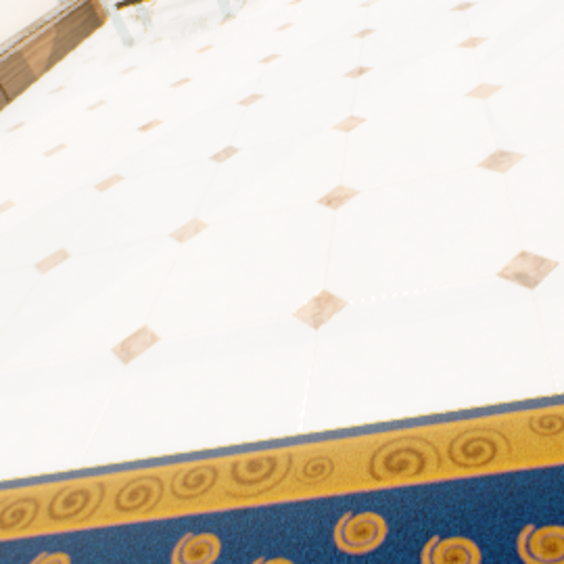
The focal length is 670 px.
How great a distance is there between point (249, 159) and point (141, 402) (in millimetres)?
1657

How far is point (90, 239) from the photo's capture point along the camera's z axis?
3.59 metres

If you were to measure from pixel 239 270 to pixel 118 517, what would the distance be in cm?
108

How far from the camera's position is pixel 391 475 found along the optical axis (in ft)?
6.01

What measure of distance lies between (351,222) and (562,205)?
0.87m

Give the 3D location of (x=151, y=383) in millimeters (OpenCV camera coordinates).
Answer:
(-439, 334, 2514)

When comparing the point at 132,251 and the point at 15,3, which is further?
the point at 15,3

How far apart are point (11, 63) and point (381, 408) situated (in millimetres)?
5830

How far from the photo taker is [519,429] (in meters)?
1.77

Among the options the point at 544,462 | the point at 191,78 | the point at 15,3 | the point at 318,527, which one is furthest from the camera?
the point at 15,3

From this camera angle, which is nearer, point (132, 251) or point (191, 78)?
point (132, 251)

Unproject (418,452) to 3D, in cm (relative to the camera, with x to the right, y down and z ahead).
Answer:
(38, 44, 185)

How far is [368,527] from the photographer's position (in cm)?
175

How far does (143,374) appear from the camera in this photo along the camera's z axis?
2567 mm

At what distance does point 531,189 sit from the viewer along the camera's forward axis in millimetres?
2547

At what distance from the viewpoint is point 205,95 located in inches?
189

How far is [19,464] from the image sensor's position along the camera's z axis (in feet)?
8.03

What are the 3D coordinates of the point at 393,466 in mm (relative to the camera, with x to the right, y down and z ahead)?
(310, 478, 1847)

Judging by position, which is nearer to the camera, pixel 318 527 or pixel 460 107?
pixel 318 527

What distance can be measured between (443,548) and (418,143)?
202 centimetres

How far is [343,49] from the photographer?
15.1 feet

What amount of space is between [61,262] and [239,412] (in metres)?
1.66

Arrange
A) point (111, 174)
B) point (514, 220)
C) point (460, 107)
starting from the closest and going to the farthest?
point (514, 220) < point (460, 107) < point (111, 174)
